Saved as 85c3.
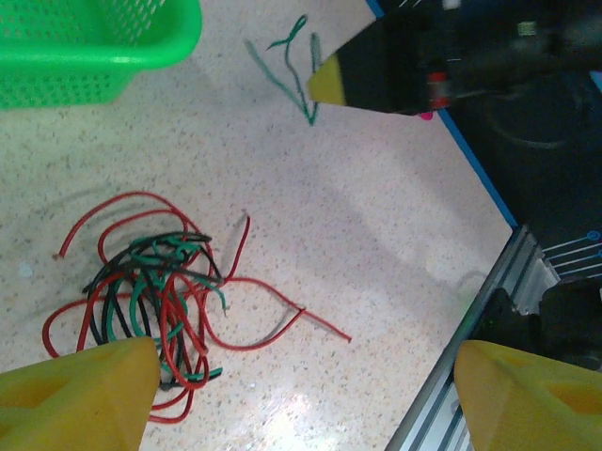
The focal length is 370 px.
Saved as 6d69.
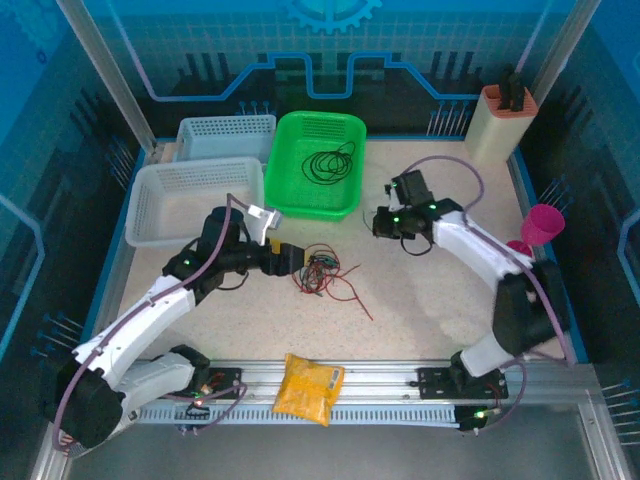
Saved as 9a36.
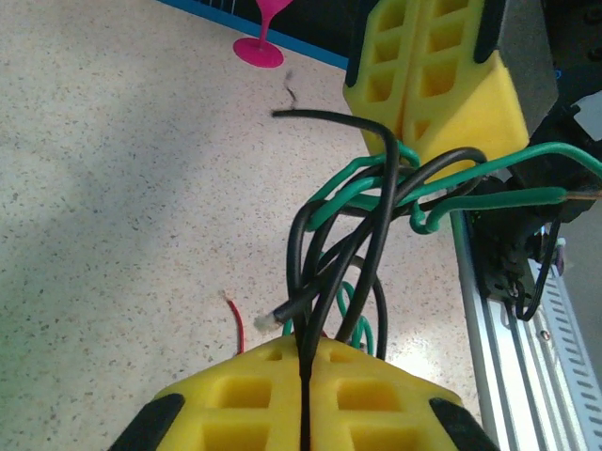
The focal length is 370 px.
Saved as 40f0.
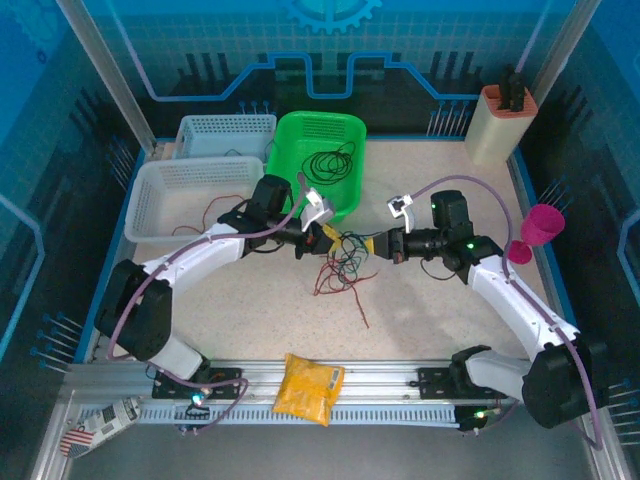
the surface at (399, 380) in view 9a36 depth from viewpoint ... 70 mm.
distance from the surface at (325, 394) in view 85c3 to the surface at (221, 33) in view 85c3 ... 391 mm.
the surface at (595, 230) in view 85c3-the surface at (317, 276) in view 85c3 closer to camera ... The surface at (317, 276) in view 85c3.
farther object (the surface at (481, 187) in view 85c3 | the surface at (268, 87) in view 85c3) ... The surface at (481, 187) in view 85c3.
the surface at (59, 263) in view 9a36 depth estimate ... 275 mm.
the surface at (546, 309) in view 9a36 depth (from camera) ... 396 mm.
